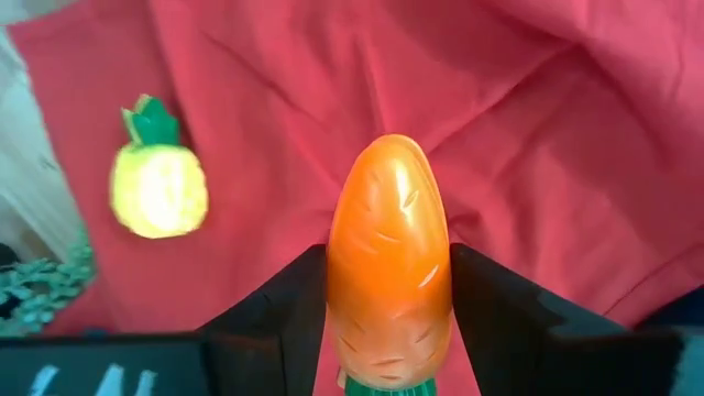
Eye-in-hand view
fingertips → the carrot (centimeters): 2.3
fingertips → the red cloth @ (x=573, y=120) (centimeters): 12.1
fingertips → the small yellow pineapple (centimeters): 13.9
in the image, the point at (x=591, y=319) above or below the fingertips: below
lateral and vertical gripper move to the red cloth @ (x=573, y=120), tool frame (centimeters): right: 9.1, up: 3.1
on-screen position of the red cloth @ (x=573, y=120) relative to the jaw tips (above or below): above
